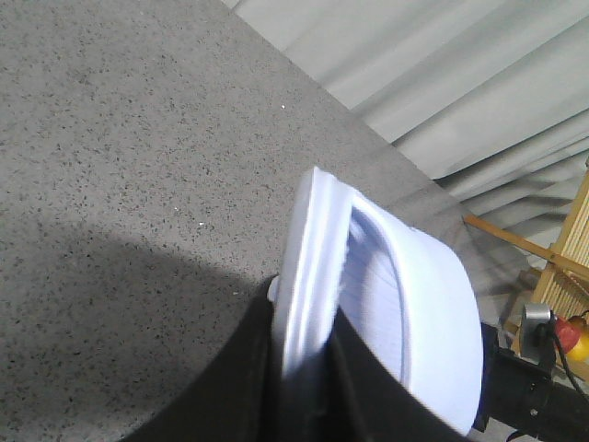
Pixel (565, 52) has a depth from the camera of seven hundred eight millimetres.
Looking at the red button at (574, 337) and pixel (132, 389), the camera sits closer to pixel (132, 389).
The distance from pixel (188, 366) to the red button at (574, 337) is eight hundred seven millimetres.
